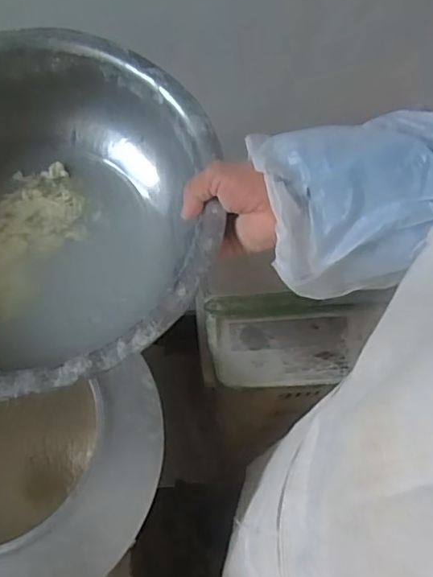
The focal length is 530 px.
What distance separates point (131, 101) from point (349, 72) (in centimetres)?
41.1

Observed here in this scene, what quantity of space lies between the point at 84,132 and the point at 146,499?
382 millimetres

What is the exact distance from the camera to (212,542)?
47.21 inches

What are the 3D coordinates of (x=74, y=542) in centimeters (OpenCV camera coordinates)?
(-13.6, 23.8, 50.3)

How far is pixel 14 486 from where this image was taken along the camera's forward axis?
2.338ft

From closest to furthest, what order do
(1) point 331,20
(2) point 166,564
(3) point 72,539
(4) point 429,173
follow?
(4) point 429,173 < (3) point 72,539 < (1) point 331,20 < (2) point 166,564

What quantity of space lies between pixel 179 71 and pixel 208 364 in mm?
423

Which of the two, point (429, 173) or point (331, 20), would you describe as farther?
point (331, 20)

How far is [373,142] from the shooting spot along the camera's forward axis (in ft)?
1.249

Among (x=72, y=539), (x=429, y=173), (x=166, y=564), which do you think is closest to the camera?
(x=429, y=173)

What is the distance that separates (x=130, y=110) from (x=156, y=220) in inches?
4.30

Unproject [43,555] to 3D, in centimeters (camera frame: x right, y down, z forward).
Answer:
(-15.9, 24.2, 48.5)

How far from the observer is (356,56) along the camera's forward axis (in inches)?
30.00

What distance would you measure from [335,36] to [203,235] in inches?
18.42

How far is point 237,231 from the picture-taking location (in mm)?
433

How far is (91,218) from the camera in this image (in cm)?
52.1

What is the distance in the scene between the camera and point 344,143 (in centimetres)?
38.7

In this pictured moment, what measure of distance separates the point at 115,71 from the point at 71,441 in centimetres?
49.9

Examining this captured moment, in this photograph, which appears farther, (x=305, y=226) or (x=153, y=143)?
(x=153, y=143)

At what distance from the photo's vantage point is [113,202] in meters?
0.530

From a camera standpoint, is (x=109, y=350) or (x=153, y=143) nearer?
(x=109, y=350)

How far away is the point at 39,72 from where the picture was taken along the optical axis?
49.5 cm

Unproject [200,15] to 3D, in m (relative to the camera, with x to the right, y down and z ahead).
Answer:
(-0.023, -0.366, 0.697)
